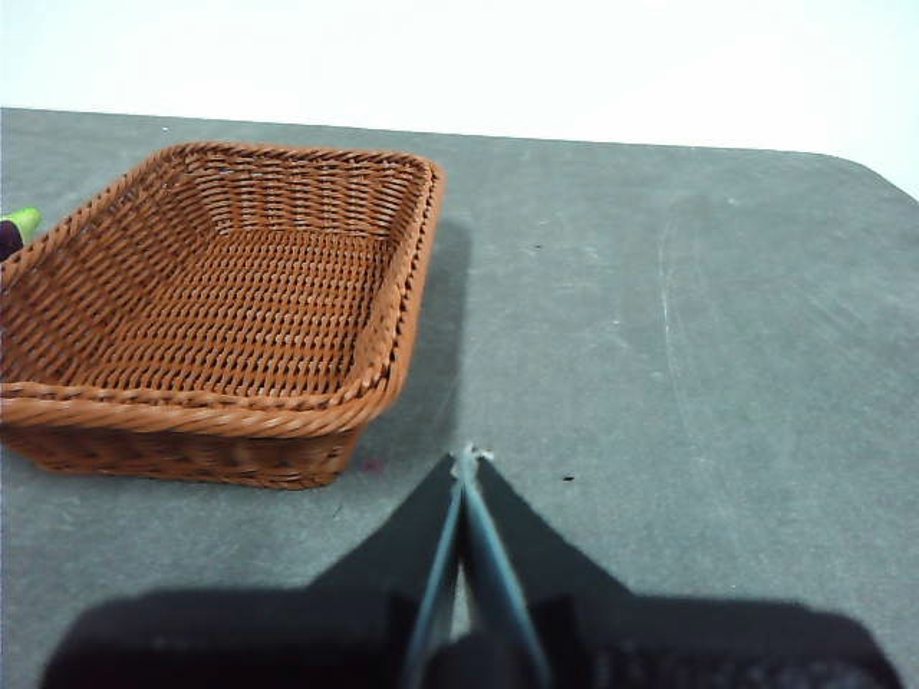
Q1. How much further along its pointing direction must the tool tip go to reach the level of the basket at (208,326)? I need it in inches. Format: JSON
A1. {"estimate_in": 8.5}

Q2. The basket, left or right of the fingertips, and how much? I need it in inches. Format: JSON Count right as positive.
A2. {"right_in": -5.6}

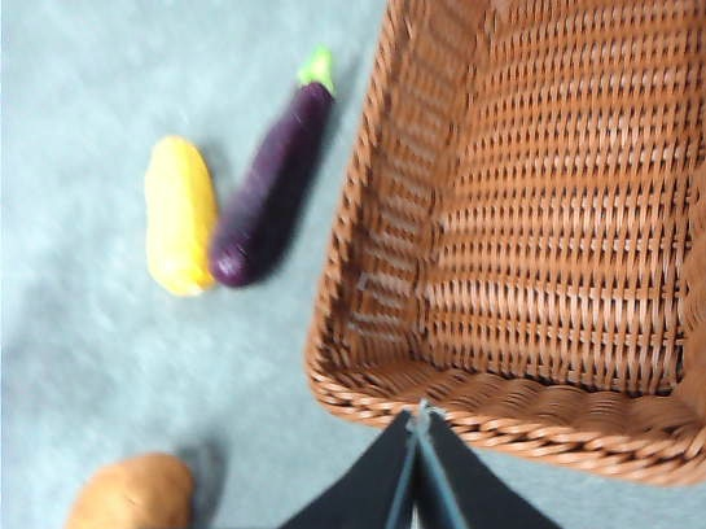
Q3. How much further along its pointing direction must the tool tip go to reach the level of the dark purple eggplant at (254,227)? I need it in inches. Format: JSON
A3. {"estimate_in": 9.8}

Q4. The yellow vegetable at (176,182), left or right of the fingertips, and how much? I need it in inches. Format: JSON Count right as positive.
A4. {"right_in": -6.9}

